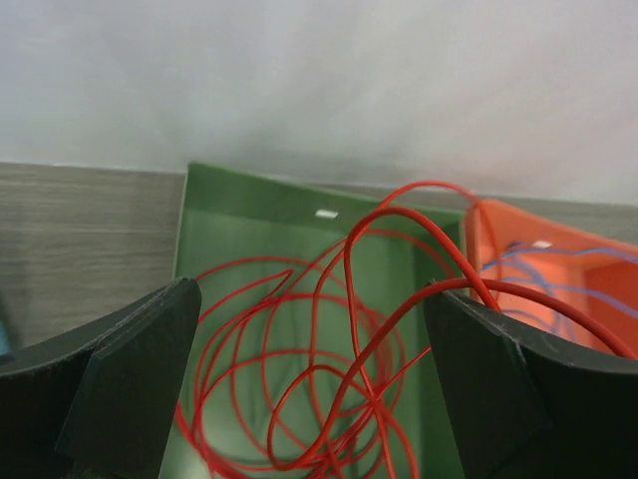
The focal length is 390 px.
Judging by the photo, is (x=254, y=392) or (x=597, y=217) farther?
(x=597, y=217)

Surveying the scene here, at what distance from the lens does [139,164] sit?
252 mm

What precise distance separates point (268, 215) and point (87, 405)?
7.86 inches

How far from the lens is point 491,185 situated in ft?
1.147

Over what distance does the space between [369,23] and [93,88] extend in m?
0.130

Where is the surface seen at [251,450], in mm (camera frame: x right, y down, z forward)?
(-41, 126, 235)

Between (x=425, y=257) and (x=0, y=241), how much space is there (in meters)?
0.275

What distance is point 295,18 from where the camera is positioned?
155mm

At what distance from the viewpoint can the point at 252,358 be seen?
252 mm

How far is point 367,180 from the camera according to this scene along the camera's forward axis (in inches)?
12.33

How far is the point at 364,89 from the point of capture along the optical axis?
0.202 meters

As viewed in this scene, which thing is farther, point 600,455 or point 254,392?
point 254,392

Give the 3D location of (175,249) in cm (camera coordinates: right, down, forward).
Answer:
(-7.3, 0.4, 19.9)

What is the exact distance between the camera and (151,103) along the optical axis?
196 mm

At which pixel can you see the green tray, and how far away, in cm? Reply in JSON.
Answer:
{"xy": [230, 230], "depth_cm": 26.9}

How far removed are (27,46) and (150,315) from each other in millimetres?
132

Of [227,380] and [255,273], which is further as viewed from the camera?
[255,273]

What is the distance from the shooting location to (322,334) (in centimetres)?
27.4
